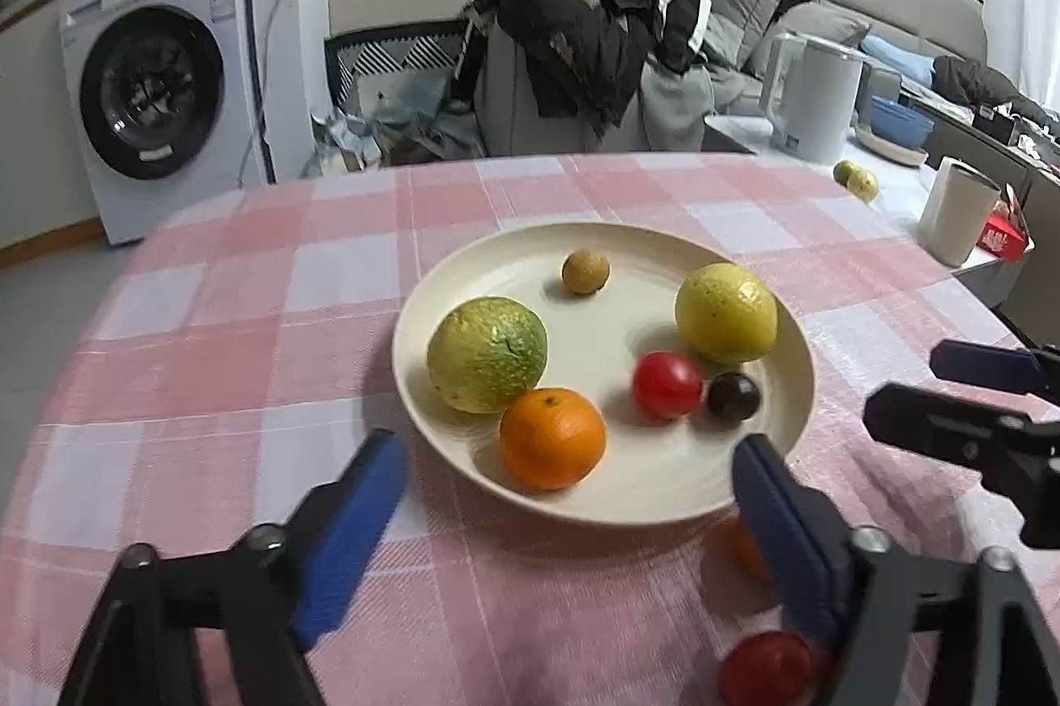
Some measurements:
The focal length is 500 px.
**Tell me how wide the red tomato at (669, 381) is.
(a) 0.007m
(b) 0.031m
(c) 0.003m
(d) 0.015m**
b

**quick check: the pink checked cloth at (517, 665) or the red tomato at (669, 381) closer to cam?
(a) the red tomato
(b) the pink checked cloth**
b

